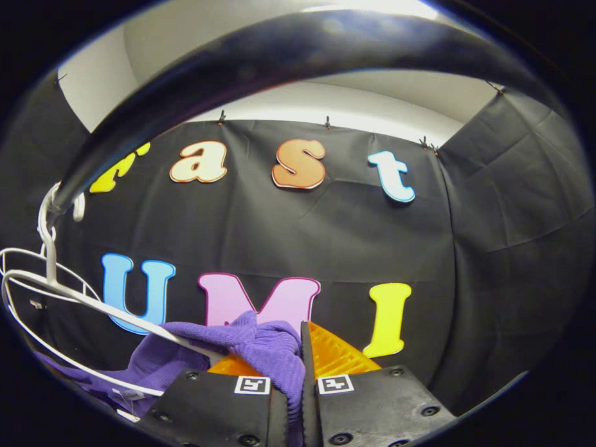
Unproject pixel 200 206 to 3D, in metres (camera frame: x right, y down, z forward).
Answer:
(-0.326, -0.067, 0.626)

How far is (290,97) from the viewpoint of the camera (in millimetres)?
1398

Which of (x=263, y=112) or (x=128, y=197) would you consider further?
(x=263, y=112)

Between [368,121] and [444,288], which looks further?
[368,121]

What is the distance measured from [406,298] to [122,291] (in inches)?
38.03

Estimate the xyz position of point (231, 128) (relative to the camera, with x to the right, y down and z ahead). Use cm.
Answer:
(-29.7, -48.9, 79.5)

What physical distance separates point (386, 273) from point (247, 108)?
4.986 feet

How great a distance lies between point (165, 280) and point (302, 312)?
426 millimetres

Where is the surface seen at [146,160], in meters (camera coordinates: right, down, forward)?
(-0.641, -0.309, 0.654)

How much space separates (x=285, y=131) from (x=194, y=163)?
0.418 metres

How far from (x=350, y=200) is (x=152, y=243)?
71.1 centimetres

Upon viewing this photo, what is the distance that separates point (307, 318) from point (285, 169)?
581mm

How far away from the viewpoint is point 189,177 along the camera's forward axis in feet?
2.170

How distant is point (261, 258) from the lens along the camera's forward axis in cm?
59.5

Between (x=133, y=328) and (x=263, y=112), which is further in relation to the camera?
(x=263, y=112)

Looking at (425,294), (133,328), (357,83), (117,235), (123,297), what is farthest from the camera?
(357,83)

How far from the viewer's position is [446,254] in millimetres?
721

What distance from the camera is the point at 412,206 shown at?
0.766 m

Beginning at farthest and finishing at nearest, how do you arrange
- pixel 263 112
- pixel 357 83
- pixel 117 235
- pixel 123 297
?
pixel 357 83 > pixel 263 112 > pixel 117 235 > pixel 123 297

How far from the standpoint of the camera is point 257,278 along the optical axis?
57.0 centimetres

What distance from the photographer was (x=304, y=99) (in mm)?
1397

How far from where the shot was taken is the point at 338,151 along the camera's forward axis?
2.653 feet

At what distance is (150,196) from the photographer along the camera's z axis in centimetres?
59.7
